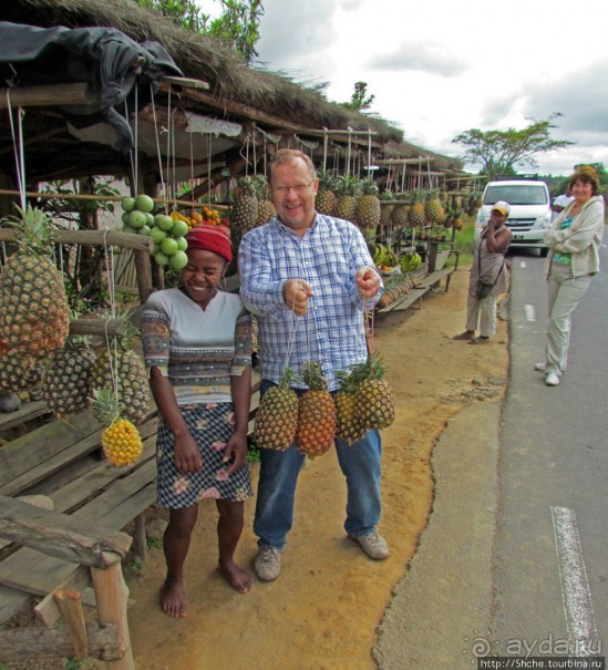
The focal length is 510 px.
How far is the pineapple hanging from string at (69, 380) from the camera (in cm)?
223.6
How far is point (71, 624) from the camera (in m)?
1.84
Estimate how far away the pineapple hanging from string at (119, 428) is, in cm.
217.8
